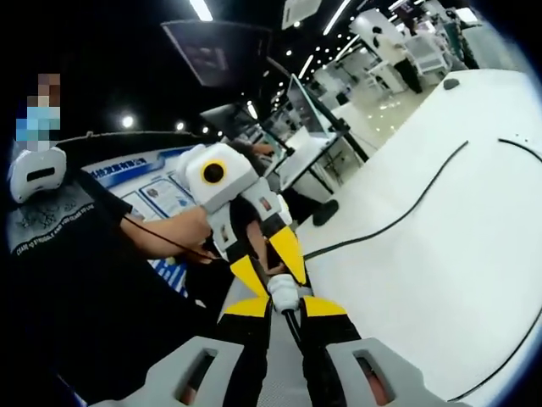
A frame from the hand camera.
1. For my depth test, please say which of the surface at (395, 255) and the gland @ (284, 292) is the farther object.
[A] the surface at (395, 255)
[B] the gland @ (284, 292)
A
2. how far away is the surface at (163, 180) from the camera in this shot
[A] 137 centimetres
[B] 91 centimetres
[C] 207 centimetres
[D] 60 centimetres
C
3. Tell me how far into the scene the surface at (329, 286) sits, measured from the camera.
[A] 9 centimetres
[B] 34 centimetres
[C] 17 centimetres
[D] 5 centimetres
B
